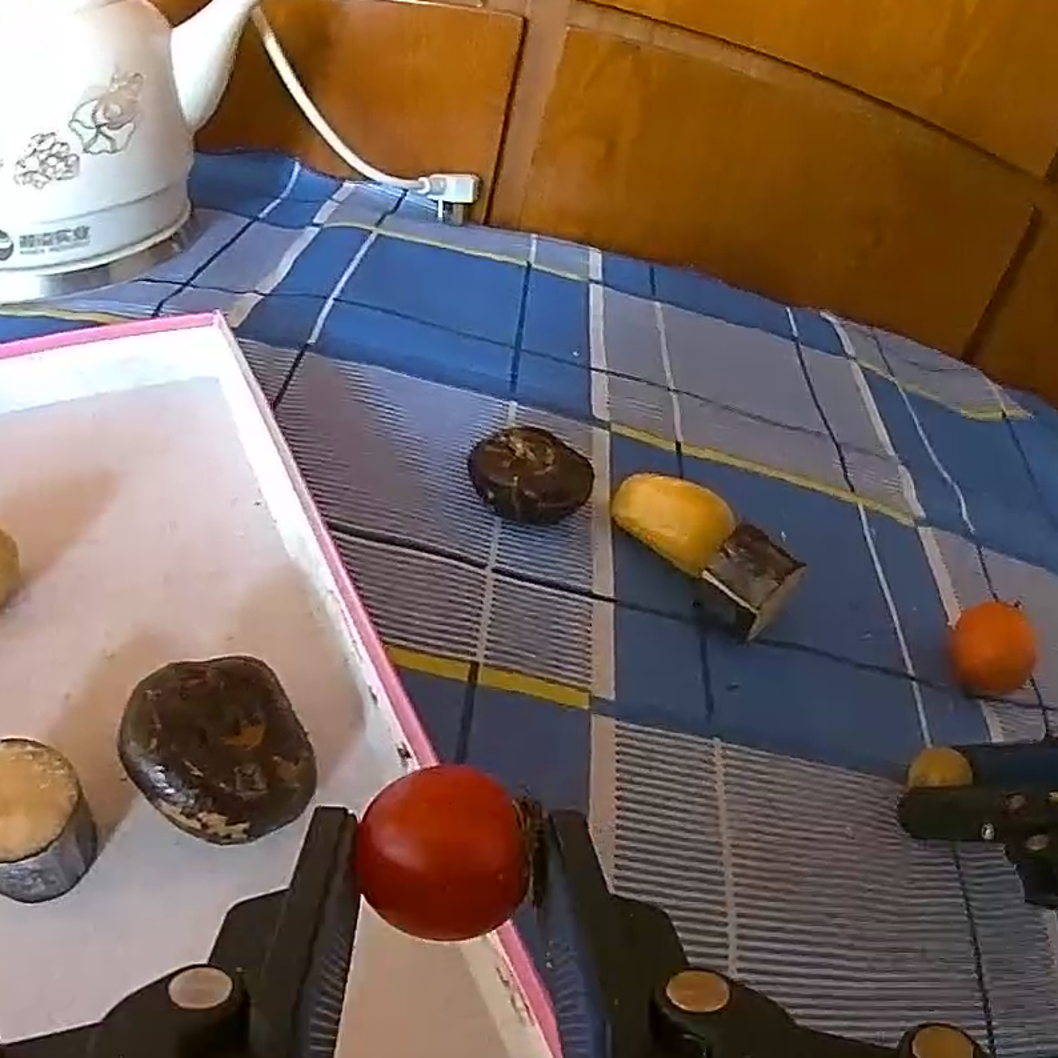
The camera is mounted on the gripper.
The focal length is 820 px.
If a strip of tape covers one side edge of the picture far enough to hide the dark brown fruit at (208, 737) but not the red tomato at (437, 852), which edge is it on: left or right?

left

Picture a shutter sliding up over the image from the bottom. Which gets covered first: the dark brown fruit at (208, 737) or the white kettle?

the dark brown fruit

Adding atmospheric haze in post, where far objects fade toward gray, which of the dark brown fruit at (208, 737) or the white kettle would fade more toward gray?

the white kettle

If this shot were displayed unmirrored, unlike a selfie preview, is the white kettle on the right or left of the red tomato at (437, 852)?

left

A puck slides from the white kettle horizontally toward the right border of the image. Will it go over the image's central vertical line?

yes

A hand reaching in from which edge of the photo is less likely to knock the dark brown fruit at (208, 737), right or left?

right

